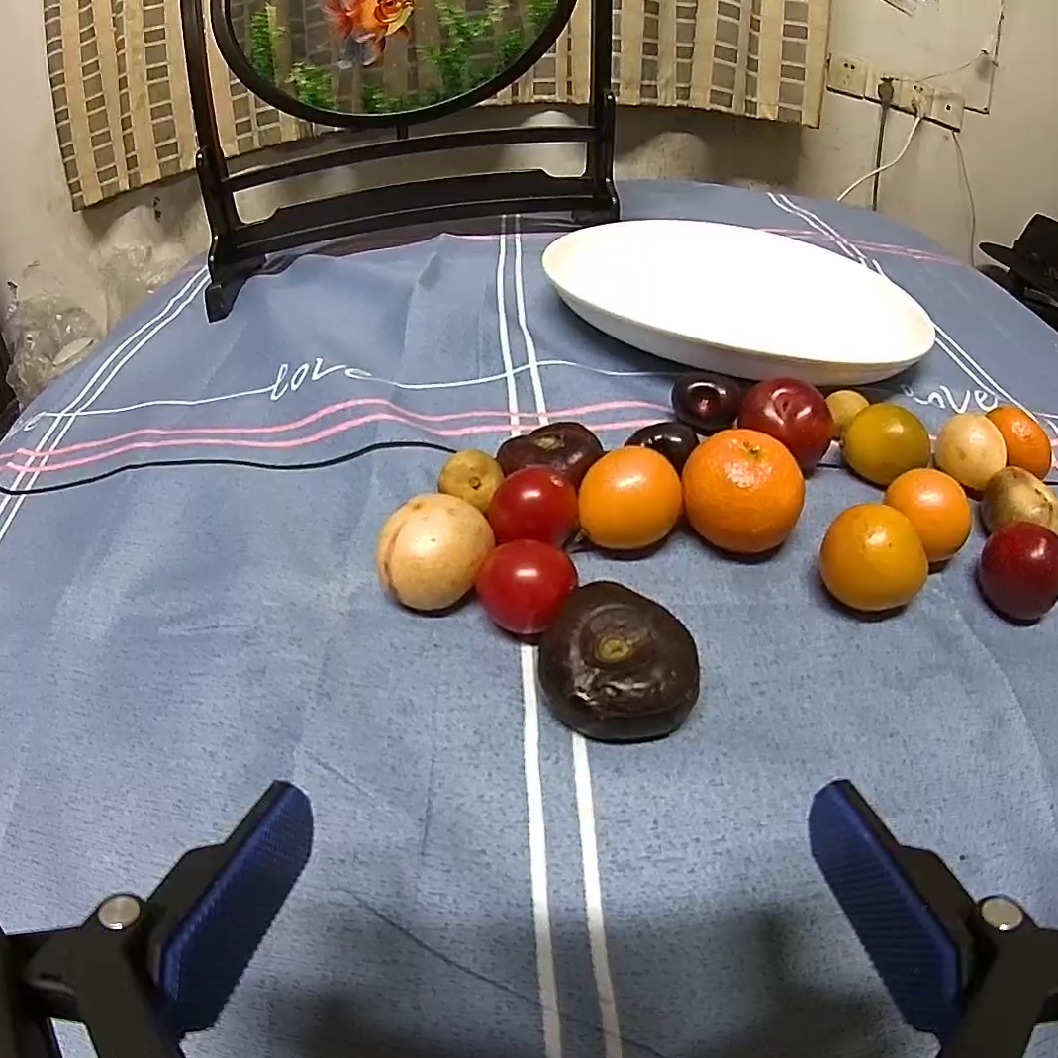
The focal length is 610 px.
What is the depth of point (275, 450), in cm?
26.2
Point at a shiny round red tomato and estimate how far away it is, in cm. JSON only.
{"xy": [528, 578], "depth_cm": 18.0}
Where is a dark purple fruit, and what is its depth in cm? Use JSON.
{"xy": [670, 439], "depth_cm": 22.7}
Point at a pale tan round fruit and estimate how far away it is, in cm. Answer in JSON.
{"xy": [434, 542], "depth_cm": 18.9}
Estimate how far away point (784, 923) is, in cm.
13.2
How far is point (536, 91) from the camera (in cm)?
78.7
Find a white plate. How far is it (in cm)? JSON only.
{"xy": [709, 297], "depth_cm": 36.6}
